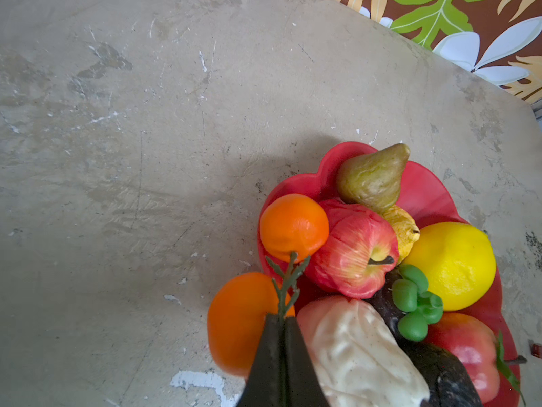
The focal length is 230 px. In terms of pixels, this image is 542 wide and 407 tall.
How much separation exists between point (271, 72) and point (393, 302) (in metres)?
0.256

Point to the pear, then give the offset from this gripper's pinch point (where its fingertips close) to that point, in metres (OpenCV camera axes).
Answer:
(372, 177), offset (0.077, -0.069, 0.081)

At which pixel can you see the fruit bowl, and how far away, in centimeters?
(418, 190), 23.3 centimeters

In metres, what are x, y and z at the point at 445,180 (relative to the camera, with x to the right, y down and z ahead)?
(0.250, -0.030, 0.314)

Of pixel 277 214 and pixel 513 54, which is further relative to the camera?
pixel 513 54

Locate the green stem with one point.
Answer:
(287, 278)

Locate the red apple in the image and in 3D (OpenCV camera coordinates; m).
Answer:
(353, 246), at (0.054, 0.026, 0.146)

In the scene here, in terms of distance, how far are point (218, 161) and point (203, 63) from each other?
0.108 meters

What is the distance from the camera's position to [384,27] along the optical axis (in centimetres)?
38.7

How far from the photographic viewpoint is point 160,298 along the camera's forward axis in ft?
0.562

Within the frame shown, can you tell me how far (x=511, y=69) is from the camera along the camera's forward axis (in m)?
0.465

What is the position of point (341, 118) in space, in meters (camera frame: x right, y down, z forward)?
(0.091, -0.101, 0.285)

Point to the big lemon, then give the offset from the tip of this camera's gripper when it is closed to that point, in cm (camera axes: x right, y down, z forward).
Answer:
(450, 263), offset (14.8, -0.3, 9.2)

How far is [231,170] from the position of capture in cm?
21.8

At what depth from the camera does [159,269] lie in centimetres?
17.7

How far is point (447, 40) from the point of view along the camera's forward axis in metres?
0.430

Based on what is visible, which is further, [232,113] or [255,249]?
[232,113]

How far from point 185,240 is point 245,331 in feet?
0.352

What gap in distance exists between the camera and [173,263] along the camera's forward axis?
0.180 metres

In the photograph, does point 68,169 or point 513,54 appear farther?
point 513,54

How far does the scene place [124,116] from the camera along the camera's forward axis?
202 mm

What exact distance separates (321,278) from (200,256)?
3.84 inches
